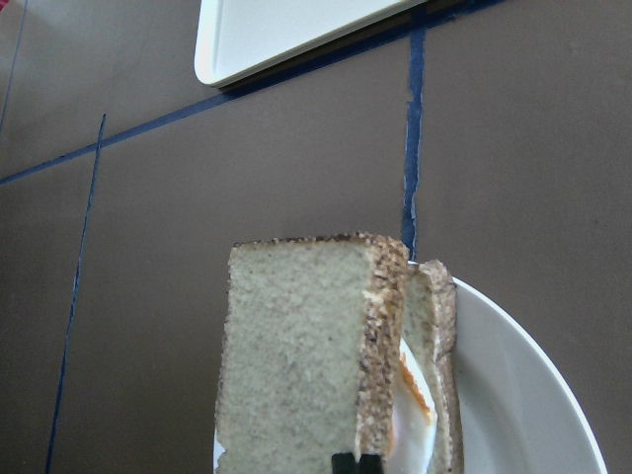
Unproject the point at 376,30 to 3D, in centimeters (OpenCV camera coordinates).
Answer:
(3.8, -13.1, 29.2)

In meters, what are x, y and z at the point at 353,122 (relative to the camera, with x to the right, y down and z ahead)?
(0.023, -0.072, 0.291)

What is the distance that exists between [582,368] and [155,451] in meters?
0.312

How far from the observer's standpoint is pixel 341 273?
0.447ft

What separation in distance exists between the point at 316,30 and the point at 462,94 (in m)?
0.131

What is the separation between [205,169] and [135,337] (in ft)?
0.531

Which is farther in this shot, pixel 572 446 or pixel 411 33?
pixel 411 33

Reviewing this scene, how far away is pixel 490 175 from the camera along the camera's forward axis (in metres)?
0.228

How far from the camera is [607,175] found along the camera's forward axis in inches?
7.68

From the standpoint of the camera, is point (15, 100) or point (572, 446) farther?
point (15, 100)

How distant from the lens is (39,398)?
509 millimetres

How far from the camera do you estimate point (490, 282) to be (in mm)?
217

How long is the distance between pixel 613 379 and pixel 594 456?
0.039m

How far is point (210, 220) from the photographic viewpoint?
14.44 inches

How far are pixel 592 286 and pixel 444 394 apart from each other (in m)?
0.077

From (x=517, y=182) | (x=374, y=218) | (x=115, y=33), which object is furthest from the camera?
(x=115, y=33)

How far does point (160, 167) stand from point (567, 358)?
0.369 metres

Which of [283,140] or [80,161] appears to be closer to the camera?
[283,140]

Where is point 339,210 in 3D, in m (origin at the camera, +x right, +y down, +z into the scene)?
(0.014, -0.015, 0.284)

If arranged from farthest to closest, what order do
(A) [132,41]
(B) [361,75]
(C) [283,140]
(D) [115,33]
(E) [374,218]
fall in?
(D) [115,33] > (A) [132,41] > (C) [283,140] > (B) [361,75] > (E) [374,218]

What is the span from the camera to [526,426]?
175 millimetres

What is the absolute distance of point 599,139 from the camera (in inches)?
7.85

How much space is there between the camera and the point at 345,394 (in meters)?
0.130
